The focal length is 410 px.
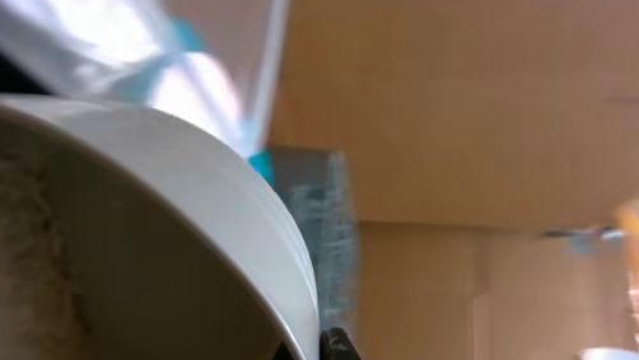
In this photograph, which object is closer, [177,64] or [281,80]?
[177,64]

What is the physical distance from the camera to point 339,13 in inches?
21.58

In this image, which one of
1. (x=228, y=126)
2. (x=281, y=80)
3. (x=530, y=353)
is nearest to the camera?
(x=228, y=126)

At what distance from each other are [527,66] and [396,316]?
0.787m

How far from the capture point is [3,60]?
15.3 cm

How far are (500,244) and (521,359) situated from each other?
1.027 feet

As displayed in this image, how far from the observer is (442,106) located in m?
0.715

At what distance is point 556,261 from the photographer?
3.780 ft

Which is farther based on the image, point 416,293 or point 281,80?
point 416,293

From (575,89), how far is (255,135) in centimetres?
52.2

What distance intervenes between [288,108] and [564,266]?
932mm

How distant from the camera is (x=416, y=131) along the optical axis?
793mm

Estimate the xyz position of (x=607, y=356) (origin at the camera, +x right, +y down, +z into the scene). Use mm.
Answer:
(753, 462, 1052)

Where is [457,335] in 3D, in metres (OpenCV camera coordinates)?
(0.382, 0.430, 1.123)

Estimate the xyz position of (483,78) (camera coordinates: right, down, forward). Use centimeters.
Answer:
(25.0, -15.5, 64.0)

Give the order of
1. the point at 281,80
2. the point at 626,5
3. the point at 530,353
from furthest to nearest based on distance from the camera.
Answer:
the point at 530,353 → the point at 281,80 → the point at 626,5

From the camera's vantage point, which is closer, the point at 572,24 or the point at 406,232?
the point at 572,24

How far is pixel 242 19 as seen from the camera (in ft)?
1.499

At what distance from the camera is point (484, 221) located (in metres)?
1.181

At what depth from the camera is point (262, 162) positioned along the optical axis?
0.554 m

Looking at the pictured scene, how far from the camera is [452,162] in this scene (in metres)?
0.888

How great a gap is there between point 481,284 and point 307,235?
2.674 feet

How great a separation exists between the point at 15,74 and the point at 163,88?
11.3 cm
